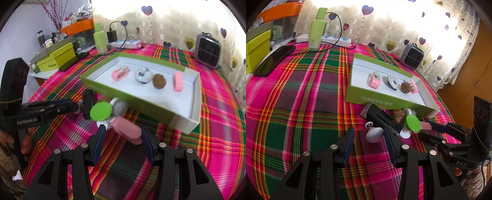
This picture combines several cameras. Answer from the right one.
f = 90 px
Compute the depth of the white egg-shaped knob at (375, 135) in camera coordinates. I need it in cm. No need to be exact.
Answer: approx. 12 centimeters
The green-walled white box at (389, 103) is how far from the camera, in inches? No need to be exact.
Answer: approx. 6 inches
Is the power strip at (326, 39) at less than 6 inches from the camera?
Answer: no
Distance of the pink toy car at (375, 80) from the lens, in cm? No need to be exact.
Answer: approx. 19 centimeters
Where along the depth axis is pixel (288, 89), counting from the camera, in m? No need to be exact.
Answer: approx. 0.12 meters
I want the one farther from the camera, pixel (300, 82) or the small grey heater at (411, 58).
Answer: the small grey heater at (411, 58)
